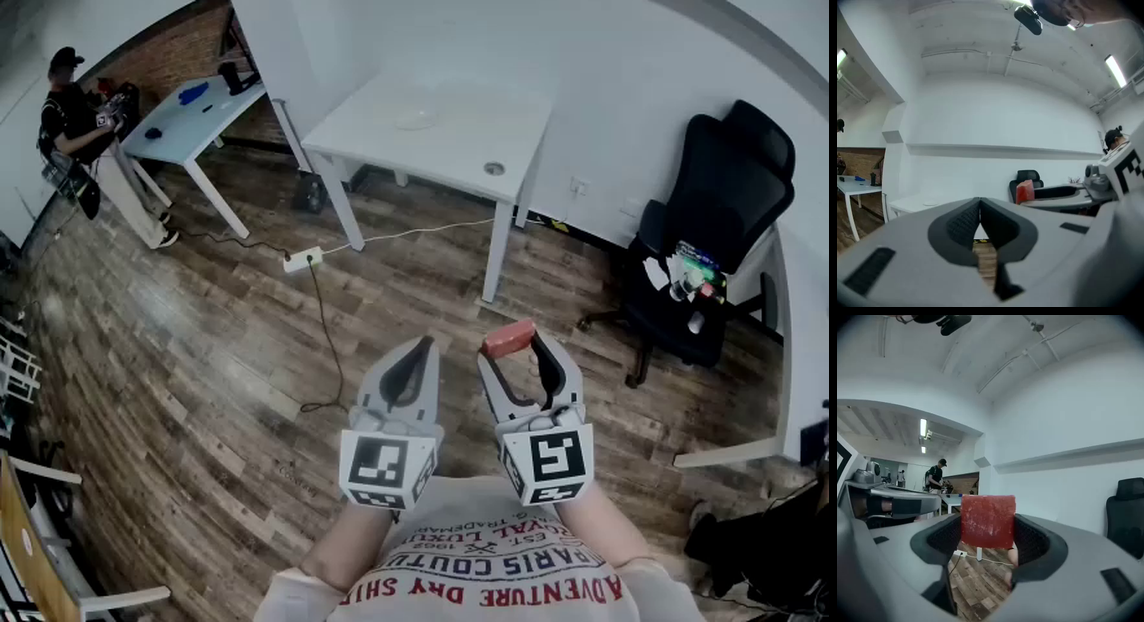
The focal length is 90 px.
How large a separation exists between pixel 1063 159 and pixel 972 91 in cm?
210.5

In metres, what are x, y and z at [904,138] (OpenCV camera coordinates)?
(-1.241, -0.217, 0.973)

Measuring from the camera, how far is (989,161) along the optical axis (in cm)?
129.9

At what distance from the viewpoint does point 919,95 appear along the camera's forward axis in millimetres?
1183

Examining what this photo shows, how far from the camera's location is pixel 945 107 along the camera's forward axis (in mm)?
1204

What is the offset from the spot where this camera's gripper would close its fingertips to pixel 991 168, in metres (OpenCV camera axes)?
(0.027, 0.166, 1.174)

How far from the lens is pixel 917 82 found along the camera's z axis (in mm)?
1113

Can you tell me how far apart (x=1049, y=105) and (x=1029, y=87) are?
21.69 inches

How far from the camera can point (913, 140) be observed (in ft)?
3.365

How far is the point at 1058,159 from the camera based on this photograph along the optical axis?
1512 mm

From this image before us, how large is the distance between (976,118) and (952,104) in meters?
0.457

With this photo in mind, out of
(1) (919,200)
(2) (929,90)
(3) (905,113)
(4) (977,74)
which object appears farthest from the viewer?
(4) (977,74)

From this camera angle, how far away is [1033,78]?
5.331 ft

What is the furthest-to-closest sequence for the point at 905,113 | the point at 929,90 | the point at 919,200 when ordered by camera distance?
the point at 929,90
the point at 905,113
the point at 919,200

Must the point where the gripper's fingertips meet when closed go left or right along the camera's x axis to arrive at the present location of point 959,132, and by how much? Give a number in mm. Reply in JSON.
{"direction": "left", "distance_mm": 411}

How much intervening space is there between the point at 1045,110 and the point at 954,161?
1.848m

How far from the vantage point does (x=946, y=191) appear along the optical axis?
1115 mm

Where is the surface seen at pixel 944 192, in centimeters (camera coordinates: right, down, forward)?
(-63.9, 54.6, 110.5)

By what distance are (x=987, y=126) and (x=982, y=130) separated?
3.81 inches

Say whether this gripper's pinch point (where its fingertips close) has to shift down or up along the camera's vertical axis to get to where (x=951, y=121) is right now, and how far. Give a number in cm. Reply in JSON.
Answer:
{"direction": "up", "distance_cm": 51.5}

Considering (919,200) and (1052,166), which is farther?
(1052,166)

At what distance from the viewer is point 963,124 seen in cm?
119.0

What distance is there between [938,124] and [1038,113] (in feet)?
5.418

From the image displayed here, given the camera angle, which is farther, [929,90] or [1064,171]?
[1064,171]

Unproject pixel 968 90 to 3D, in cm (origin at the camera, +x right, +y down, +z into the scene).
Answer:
(-35.5, -108.0, 133.6)

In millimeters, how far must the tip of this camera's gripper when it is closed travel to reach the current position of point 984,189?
1187
